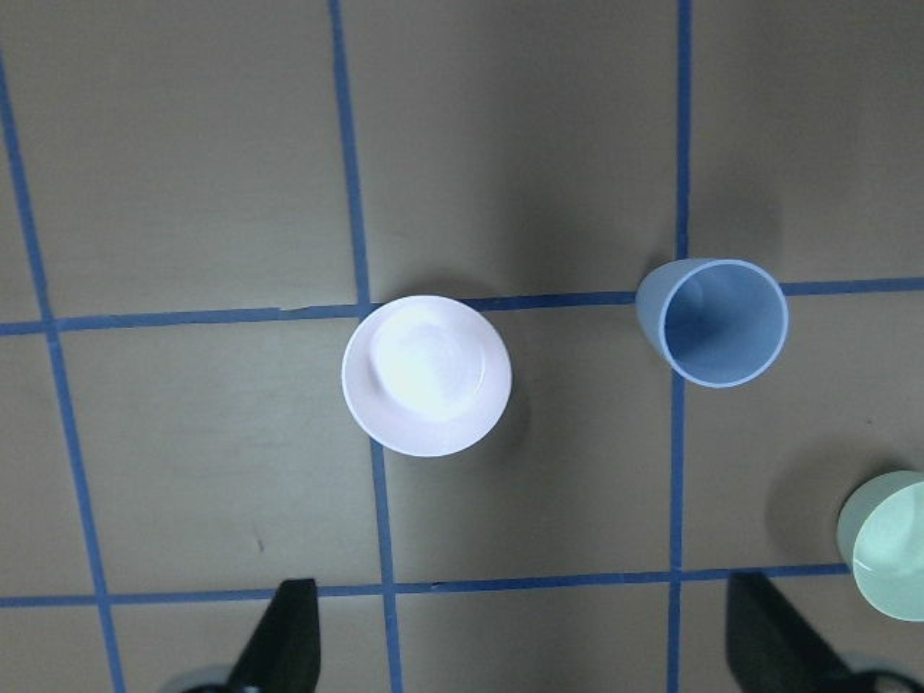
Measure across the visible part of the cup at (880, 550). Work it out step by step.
Actual span ≈ 10.5 cm
Edges: (880, 475), (880, 611)
Apparent span = 611 - 475 = 136 px
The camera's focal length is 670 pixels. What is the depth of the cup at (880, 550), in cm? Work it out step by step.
Depth = focal length × actual span / apparent span = 670 × 10.5 / 136 = 51.7 cm
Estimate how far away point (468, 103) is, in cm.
47.6
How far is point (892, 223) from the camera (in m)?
0.497
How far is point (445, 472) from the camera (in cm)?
54.0
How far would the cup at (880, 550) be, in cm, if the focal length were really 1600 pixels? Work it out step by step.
Depth = focal length × actual span / apparent span = 1600 × 10.5 / 136 = 123.5 cm
